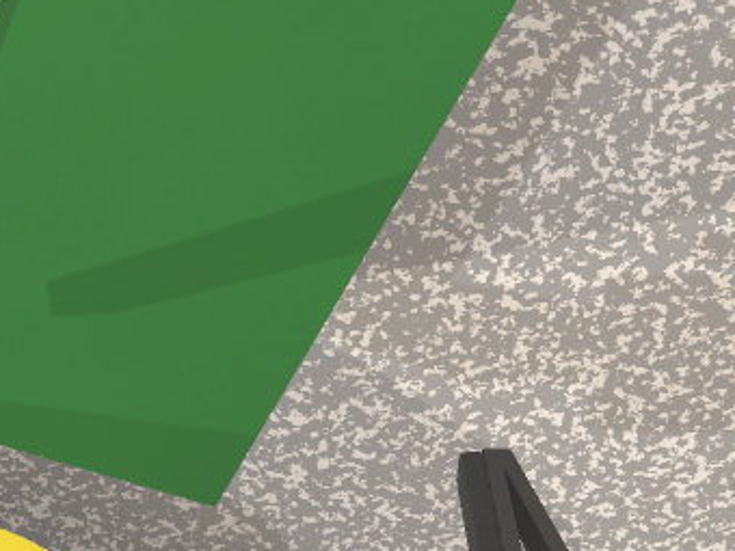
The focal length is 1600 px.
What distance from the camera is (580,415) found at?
0.211 metres

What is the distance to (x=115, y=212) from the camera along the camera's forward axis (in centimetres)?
14.5

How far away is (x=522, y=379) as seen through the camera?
20.7 cm

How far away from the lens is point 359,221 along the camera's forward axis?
5.81 inches

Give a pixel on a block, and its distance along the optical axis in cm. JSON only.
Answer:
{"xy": [232, 63], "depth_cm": 13.6}

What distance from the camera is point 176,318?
0.505ft

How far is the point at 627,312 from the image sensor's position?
7.88 inches
